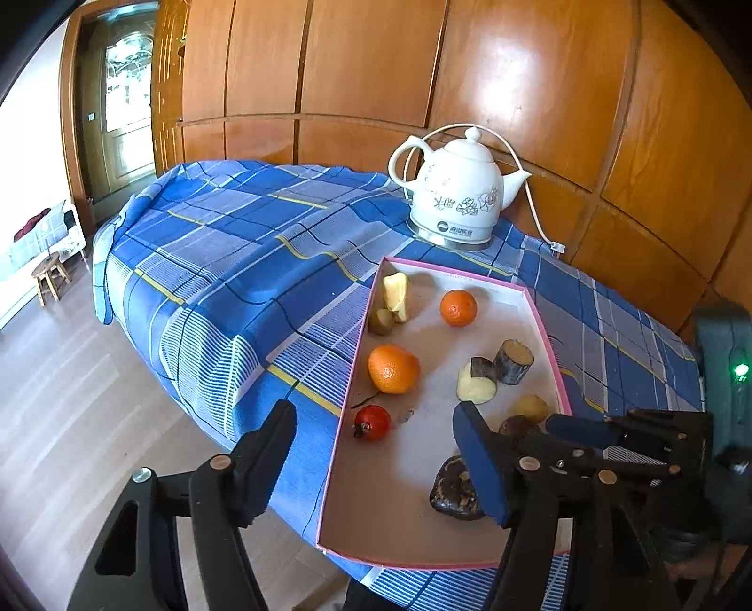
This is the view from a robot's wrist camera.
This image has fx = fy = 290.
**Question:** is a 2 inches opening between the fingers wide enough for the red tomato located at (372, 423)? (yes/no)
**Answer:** Yes.

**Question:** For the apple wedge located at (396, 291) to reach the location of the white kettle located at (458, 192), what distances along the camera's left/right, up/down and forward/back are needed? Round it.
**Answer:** Right by 4 inches, up by 6 inches, forward by 4 inches.

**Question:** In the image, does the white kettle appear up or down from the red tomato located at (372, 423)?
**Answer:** Up.

